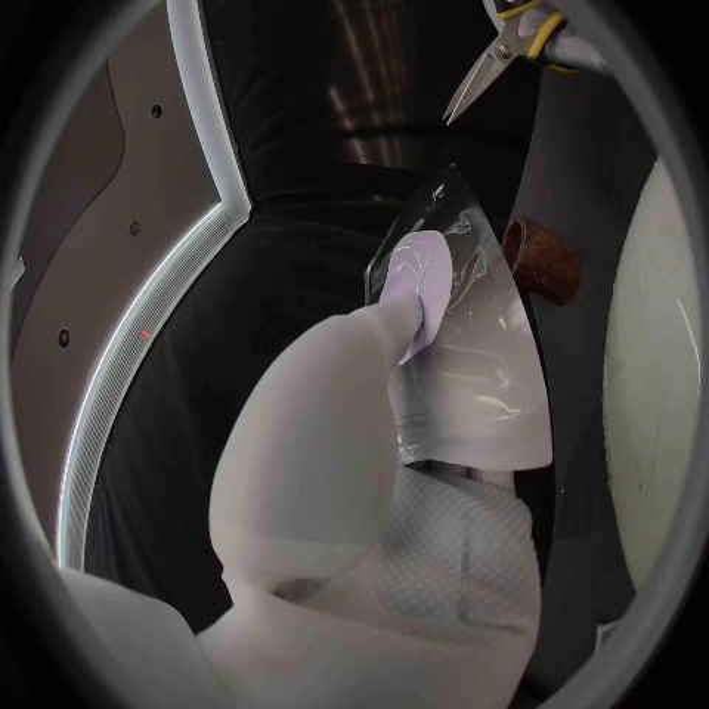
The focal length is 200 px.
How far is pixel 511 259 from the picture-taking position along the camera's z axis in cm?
23.7

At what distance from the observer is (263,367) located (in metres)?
0.613
